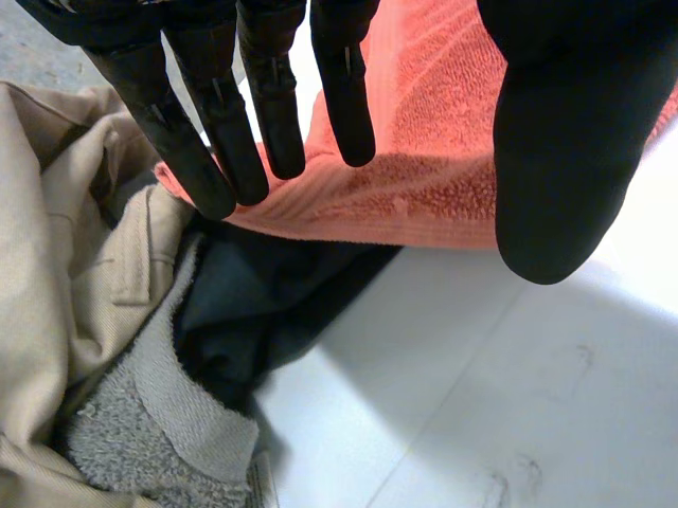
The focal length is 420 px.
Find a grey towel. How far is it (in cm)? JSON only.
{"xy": [152, 436], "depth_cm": 13.3}
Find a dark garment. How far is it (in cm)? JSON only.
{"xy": [267, 293], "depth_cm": 17.1}
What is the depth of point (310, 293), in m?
0.18
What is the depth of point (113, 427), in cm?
13.7
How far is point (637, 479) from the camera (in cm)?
9.4
